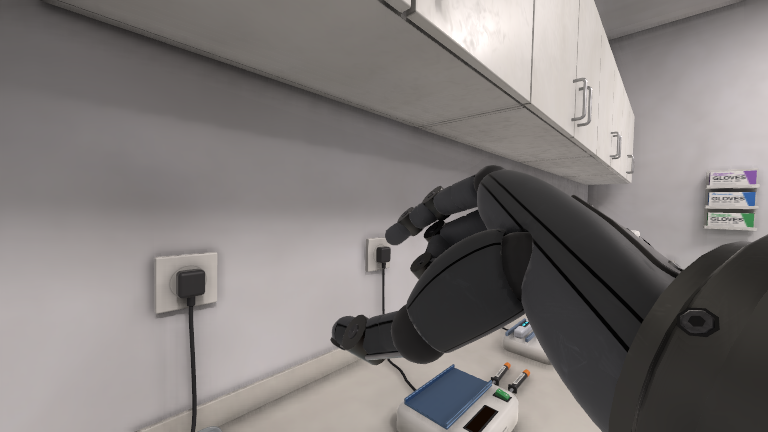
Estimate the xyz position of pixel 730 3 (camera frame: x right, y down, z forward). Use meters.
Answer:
(2.532, -1.553, 2.192)

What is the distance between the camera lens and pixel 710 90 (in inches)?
89.50

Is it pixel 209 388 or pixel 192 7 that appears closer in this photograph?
pixel 192 7

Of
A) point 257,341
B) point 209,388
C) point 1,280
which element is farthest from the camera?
point 257,341

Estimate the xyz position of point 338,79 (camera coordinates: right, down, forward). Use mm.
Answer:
(-85, -256, 562)

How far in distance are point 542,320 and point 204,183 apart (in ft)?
1.79

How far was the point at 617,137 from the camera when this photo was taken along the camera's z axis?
5.049 ft

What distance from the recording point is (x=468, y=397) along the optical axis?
1.718 ft

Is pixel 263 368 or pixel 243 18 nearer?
pixel 243 18

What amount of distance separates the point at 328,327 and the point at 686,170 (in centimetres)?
308.3

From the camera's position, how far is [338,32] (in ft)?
1.34

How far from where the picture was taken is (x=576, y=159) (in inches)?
54.62

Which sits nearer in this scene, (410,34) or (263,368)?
(410,34)

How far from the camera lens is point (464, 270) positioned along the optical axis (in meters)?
0.08

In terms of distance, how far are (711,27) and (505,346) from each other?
314.4cm

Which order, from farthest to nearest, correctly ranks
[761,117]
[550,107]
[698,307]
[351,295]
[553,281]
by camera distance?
[761,117]
[550,107]
[351,295]
[553,281]
[698,307]

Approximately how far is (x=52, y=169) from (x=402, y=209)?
67.5 centimetres

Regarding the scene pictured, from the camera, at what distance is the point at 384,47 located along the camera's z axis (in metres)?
0.45

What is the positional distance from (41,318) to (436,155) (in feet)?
2.97

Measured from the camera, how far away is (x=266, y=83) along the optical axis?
0.56m

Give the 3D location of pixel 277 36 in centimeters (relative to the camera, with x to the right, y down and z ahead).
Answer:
(-15.0, -25.3, 42.2)

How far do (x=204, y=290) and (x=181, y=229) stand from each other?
10.2cm

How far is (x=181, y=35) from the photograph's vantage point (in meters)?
0.42
